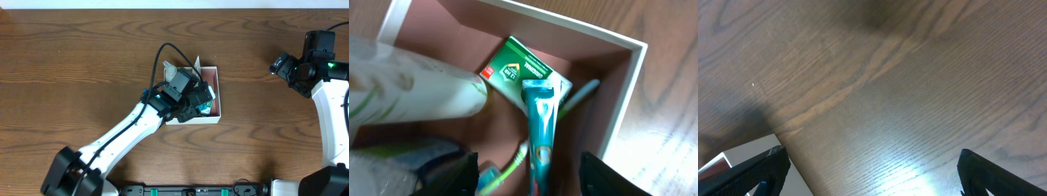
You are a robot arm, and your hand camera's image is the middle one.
Prompt: From the camera's perspective on the wrist, up or down to point at the white bottle @ <425, 93>?
A. down
B. up
Response: B.

Prompt: Tell me the distance from the viewpoint to the green box @ <515, 68>.
A. 10cm
B. 77cm
C. 20cm
D. 39cm
Response: C.

Prompt: The teal razor @ <541, 125>: left or right of the hand?
A. right
B. left
Response: A.

